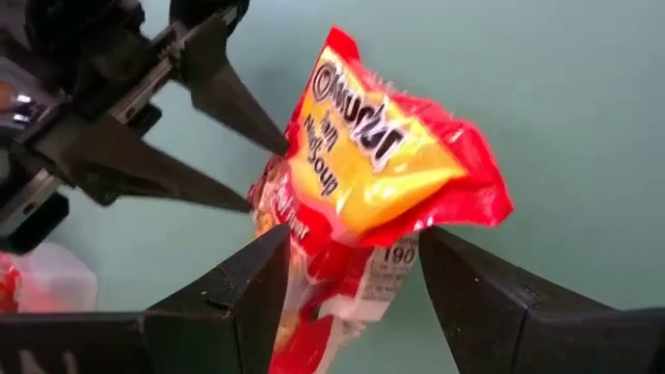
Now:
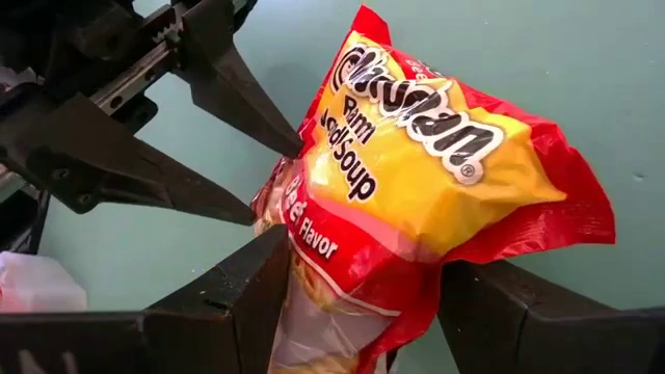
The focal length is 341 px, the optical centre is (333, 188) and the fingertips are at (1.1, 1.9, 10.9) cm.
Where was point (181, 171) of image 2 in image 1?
[189, 171]
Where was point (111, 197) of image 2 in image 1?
[129, 192]
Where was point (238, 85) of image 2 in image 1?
[232, 93]
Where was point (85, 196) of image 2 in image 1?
[109, 193]
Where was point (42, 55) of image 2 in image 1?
[70, 78]
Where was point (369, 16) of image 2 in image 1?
[339, 35]
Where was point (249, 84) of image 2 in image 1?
[241, 93]
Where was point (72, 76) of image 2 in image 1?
[95, 94]
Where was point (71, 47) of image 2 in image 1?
[94, 71]
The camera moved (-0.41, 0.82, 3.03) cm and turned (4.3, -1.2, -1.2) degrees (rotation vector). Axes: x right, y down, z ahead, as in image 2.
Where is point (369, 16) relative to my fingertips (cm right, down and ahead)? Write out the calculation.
Same point in image 1: (339, 35)
Lens distortion: small
Without the rotation = (339, 35) rotated by (-4.3, 1.2, 1.2) degrees = (349, 65)
Parallax in y = 65 - 16 = 49 px
Pixels from centre = 65 - 188 = -123 px
Depth = (focal length · move down - pixels from centre · move ahead) / parallax = (341 · 0.82 - (-123) · 3.03) / 49 = (279.62 - (-372.69)) / 49 = 652.31 / 49 = 13.3 cm
Right of the camera = (x - centre x) · depth / focal length = (369 - 333) · 13.3 / 341 = 1.4 cm
Down from the camera = (y - centre y) · depth / focal length = (16 - 188) · 13.3 / 341 = -6.7 cm
From the fingertips = (right, down, depth) - fingertips = (1.4, -6.7, 13.3) - (1.1, 1.9, 10.9) = (0.3, -8.6, 2.4) cm
Between the fingers? no
